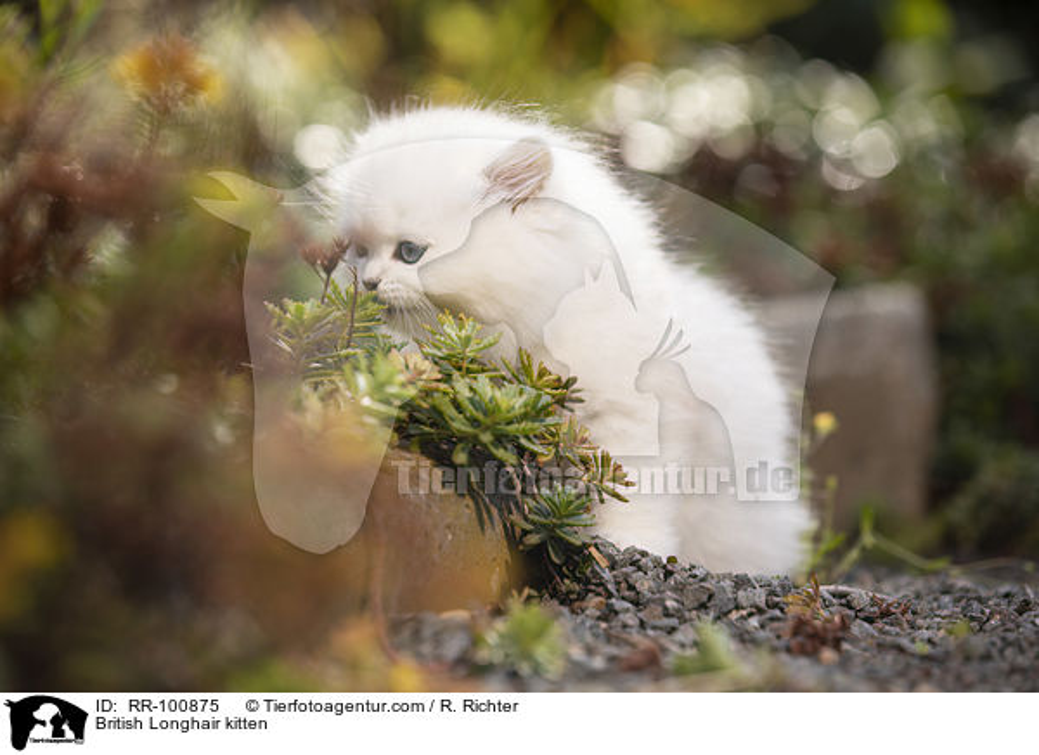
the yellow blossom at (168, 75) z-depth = 20 inches.
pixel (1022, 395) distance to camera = 36 inches.
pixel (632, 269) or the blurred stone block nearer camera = Pixel (632, 269).
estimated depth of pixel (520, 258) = 20 inches.
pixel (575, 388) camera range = 20 inches.
